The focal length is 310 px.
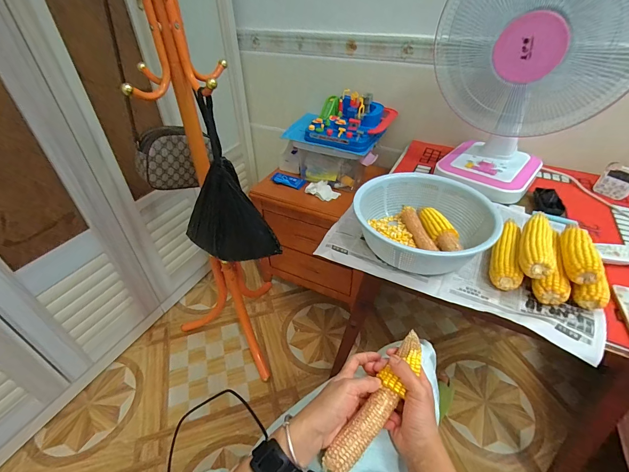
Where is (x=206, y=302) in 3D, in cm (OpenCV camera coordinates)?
(-50.8, 31.3, 145.1)

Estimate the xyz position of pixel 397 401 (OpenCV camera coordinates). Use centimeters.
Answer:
(11.1, 21.9, 40.8)

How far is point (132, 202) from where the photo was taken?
106.0 cm

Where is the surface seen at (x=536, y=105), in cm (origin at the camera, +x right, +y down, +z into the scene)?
(57.3, -33.6, 79.3)

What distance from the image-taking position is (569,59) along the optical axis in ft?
2.275

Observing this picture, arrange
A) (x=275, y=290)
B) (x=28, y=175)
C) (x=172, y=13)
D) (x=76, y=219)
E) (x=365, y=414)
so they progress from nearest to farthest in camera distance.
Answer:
(x=365, y=414)
(x=172, y=13)
(x=28, y=175)
(x=76, y=219)
(x=275, y=290)

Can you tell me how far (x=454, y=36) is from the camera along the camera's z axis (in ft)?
2.529

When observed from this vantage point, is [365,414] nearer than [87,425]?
Yes

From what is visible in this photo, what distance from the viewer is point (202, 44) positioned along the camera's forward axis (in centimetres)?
112.9

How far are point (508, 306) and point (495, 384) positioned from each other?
696mm

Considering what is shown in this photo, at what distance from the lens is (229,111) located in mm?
1320

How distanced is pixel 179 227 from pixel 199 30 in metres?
0.733

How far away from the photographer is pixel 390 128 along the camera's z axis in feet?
5.531

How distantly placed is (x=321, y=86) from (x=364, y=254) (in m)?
1.172

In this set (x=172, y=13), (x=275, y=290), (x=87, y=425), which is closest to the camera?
(x=172, y=13)

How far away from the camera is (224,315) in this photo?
4.258 feet

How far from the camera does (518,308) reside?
0.568 metres

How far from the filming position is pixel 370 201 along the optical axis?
0.742m

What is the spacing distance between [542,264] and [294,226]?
822 millimetres

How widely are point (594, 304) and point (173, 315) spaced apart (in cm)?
137.9

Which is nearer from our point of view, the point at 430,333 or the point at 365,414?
the point at 365,414

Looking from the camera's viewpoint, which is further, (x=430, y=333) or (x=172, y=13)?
(x=430, y=333)

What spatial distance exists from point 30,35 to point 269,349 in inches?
44.59
